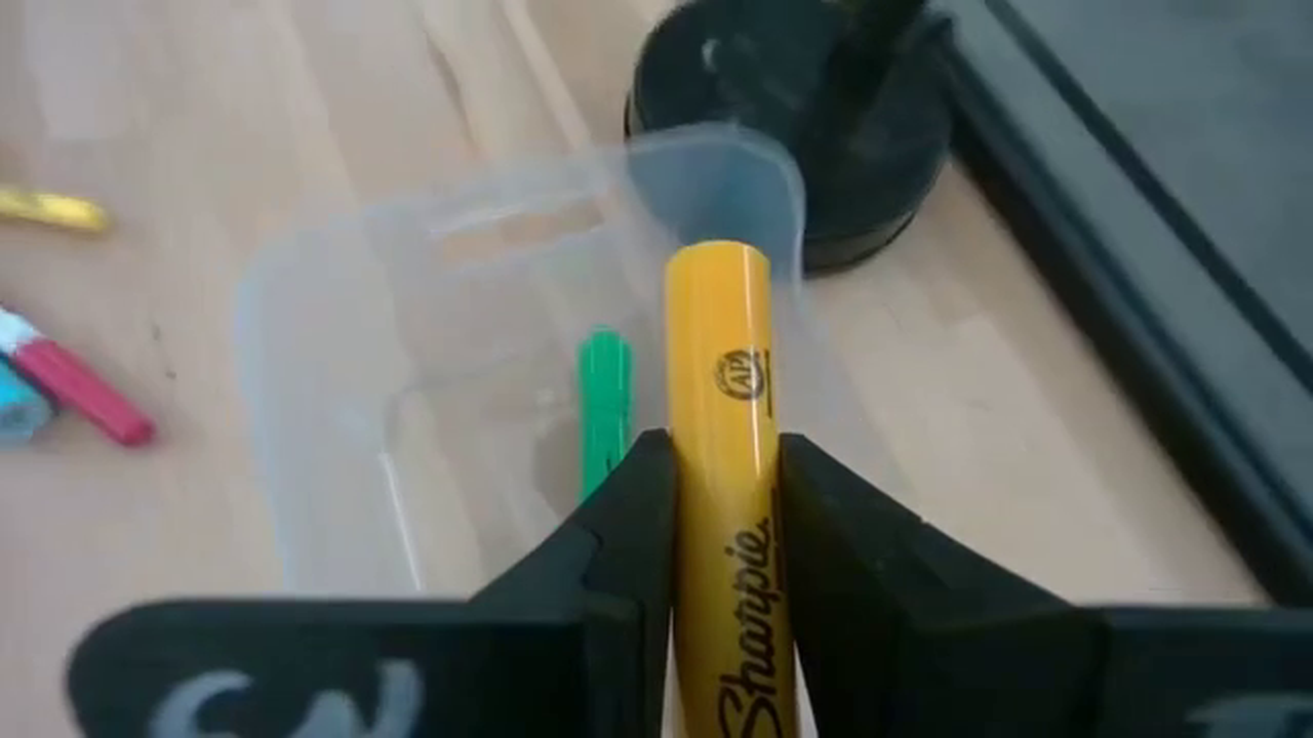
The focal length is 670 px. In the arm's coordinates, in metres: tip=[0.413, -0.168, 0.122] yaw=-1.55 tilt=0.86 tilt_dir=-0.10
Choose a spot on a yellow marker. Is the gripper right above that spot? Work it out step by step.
Yellow marker: at (719, 370)
Going straight down, the gripper lands at: (717, 484)
Offset right in the image ≈ -0.004 m
Offset up in the image ≈ 0.011 m
Image right, in the arm's axes = (cos(yaw), sin(yaw)) = (cos(-1.55), sin(-1.55)) = (0.021, -1.000)
Image up, in the arm's axes = (-sin(yaw), cos(yaw)) = (1.000, 0.021)
Move = offset right × image right + offset up × image up = -0.004 × (0.021, -1.000) + 0.011 × (1.000, 0.021) = (0.011, 0.004) m
New position = tip + move = (0.413, -0.168) + (0.011, 0.004) = (0.424, -0.164) m
Length of the move = √(0.011² + 0.004²) = 0.012 m
Lined up (within 0.02 m)? 0.012 < 0.02, so yes
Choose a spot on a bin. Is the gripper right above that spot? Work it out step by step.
Bin: at (331, 308)
Going straight down, the gripper lands at: (717, 484)
Offset right in the image ≈ -0.110 m
Offset up in the image ≈ 0.094 m
Image right, in the arm's axes = (cos(yaw), sin(yaw)) = (cos(-1.55), sin(-1.55)) = (0.021, -1.000)
Image up, in the arm's axes = (-sin(yaw), cos(yaw)) = (1.000, 0.021)
Move = offset right × image right + offset up × image up = -0.110 × (0.021, -1.000) + 0.094 × (1.000, 0.021) = (0.092, 0.112) m
New position = tip + move = (0.413, -0.168) + (0.092, 0.112) = (0.505, -0.056) m
Length of the move = √(0.092² + 0.112²) = 0.145 m
Lined up (within 0.02 m)? 0.145 ≥ 0.02, so no
